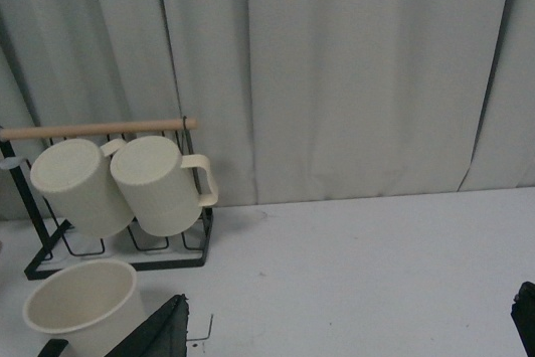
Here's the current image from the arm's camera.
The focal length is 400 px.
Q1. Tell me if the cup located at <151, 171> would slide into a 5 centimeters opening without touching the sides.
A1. No.

